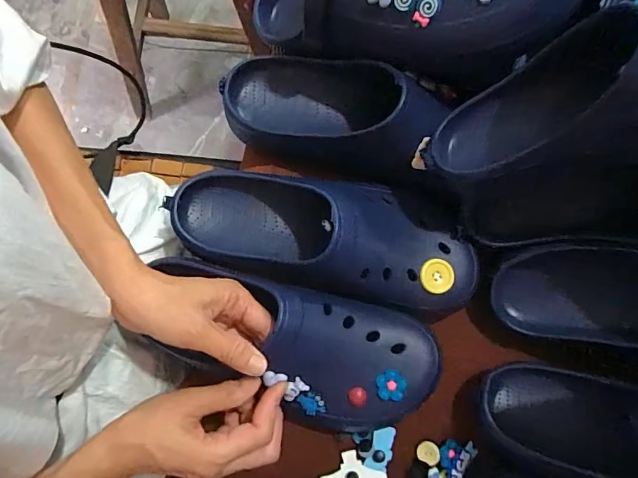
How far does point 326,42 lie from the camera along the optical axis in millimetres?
402

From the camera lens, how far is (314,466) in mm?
408

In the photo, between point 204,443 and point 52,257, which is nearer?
point 52,257

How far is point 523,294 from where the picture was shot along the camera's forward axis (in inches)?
16.63

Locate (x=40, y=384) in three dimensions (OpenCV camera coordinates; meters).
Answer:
(-0.194, 0.101, 0.312)

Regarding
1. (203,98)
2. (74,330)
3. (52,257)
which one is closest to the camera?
(52,257)

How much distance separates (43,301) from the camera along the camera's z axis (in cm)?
25.1

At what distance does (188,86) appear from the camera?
1.225 metres

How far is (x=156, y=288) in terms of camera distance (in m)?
0.320

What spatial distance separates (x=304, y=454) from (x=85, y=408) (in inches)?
7.70

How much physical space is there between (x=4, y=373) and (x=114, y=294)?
0.076 m

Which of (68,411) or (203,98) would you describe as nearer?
(68,411)

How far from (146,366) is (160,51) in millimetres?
977

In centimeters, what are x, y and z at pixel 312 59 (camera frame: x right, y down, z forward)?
(-0.6, -17.3, 43.3)

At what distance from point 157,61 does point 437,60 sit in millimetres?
996

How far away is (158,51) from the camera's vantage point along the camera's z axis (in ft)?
3.785

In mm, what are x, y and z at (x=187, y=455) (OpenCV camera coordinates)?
(-93, 152, 316)

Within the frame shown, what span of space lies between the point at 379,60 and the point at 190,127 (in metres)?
0.906

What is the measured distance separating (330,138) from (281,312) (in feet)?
0.540

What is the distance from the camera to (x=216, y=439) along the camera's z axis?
0.321 metres

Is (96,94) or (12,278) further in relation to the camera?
(96,94)

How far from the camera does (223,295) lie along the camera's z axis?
338mm

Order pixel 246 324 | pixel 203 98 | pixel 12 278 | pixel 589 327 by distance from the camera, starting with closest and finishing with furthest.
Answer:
1. pixel 12 278
2. pixel 246 324
3. pixel 589 327
4. pixel 203 98
